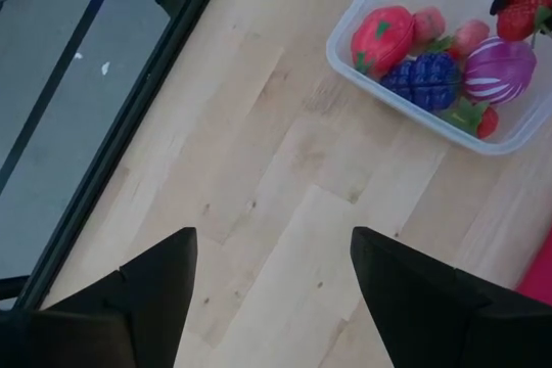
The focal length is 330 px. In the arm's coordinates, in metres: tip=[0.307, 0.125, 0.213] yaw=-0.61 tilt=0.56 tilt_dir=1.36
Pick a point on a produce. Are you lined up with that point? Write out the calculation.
Produce: pixel (500, 66)
Going straight down, the gripper lands at: (312, 243)
Error right in the image ~ 0.152 m
Error up in the image ~ 0.134 m
Image right, in the arm's axes = (cos(yaw), sin(yaw)) = (cos(-0.61), sin(-0.61)) = (0.820, -0.573)
Image up, in the arm's axes = (-sin(yaw), cos(yaw)) = (0.573, 0.820)
Move = error right * image right + error up * image up = 0.152 * (0.820, -0.573) + 0.134 * (0.573, 0.820) = (0.201, 0.023) m
Target = tip + move = (0.307, 0.125) + (0.201, 0.023) = (0.508, 0.148) m
Distance to move = sqrt(0.201**2 + 0.023**2) = 0.202 m
Lined up (within 0.02 m)? 0.202 >= 0.02, so no
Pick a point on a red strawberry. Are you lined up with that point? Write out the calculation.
Red strawberry: pixel (515, 24)
Going straight down, the gripper lands at: (312, 243)
Error right in the image ~ 0.148 m
Error up in the image ~ 0.149 m
Image right, in the arm's axes = (cos(yaw), sin(yaw)) = (cos(-0.61), sin(-0.61)) = (0.820, -0.573)
Image up, in the arm's axes = (-sin(yaw), cos(yaw)) = (0.573, 0.820)
Move = error right * image right + error up * image up = 0.148 * (0.820, -0.573) + 0.149 * (0.573, 0.820) = (0.207, 0.037) m
Target = tip + move = (0.307, 0.125) + (0.207, 0.037) = (0.514, 0.162) m
Distance to move = sqrt(0.207**2 + 0.037**2) = 0.210 m
Lined up (within 0.02 m)? 0.210 >= 0.02, so no
